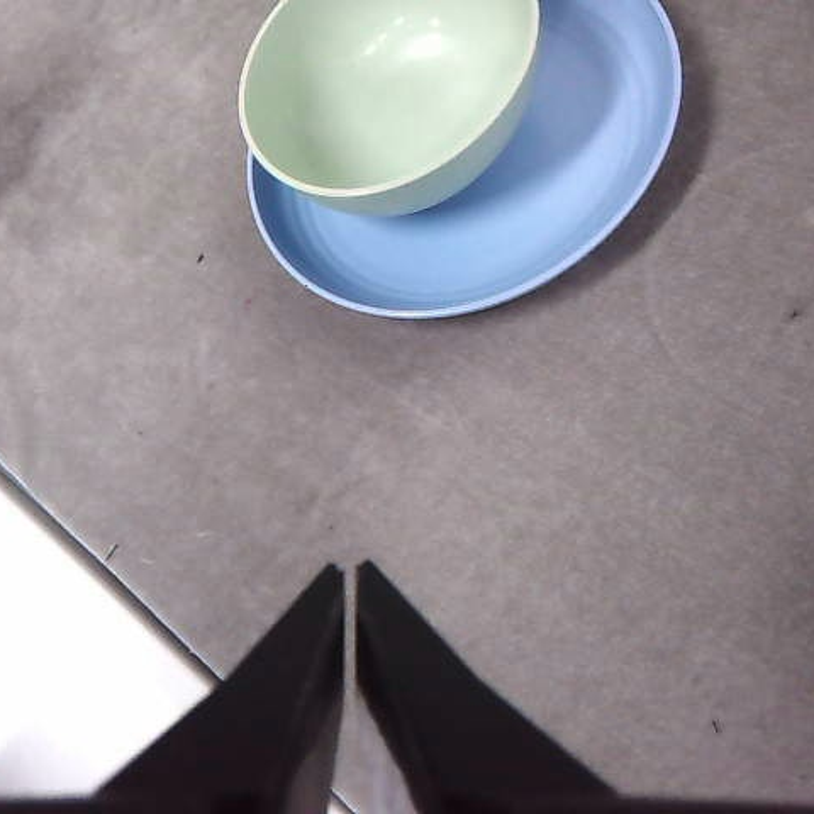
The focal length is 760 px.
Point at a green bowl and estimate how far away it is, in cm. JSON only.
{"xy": [384, 95], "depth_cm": 39.0}
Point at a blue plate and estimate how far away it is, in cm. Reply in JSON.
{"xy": [562, 189], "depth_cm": 34.3}
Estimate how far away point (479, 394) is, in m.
0.330
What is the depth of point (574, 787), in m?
0.067
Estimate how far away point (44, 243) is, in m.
0.454
